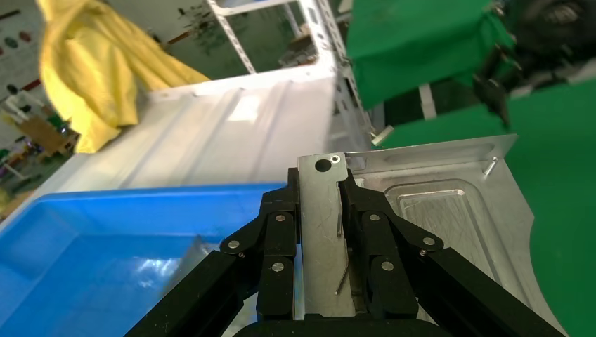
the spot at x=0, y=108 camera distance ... 3.92 m
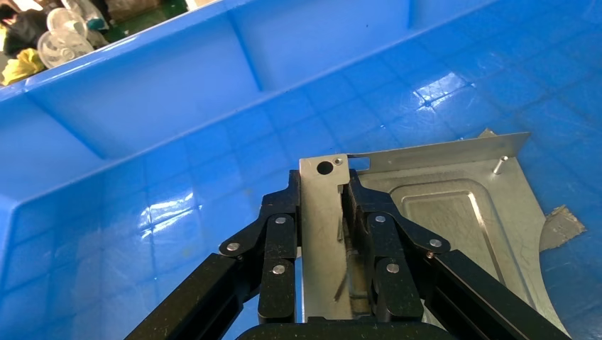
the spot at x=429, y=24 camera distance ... 0.39 m
